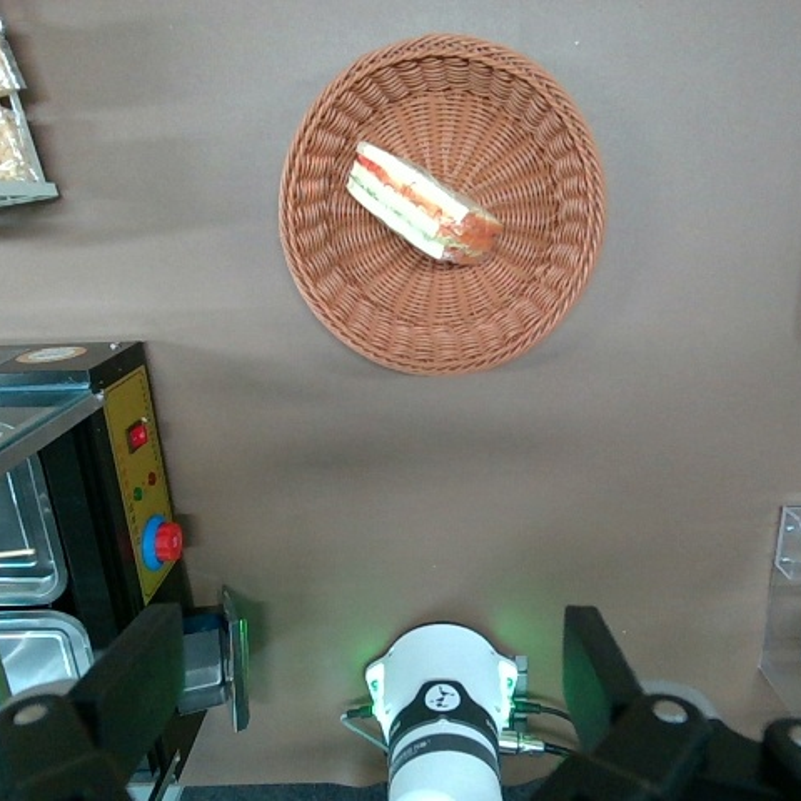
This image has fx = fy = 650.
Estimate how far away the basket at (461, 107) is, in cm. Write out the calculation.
True size: about 29.1 cm
Edge pixels: (441, 35), (441, 372)
Size in pixels = 372 - 35 = 337 px
Distance = focal length * true size / size in pixels = 650 * 29.1 / 337 = 56.1 cm
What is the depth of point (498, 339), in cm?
63.5
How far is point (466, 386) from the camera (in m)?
0.693
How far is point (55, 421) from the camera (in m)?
0.518
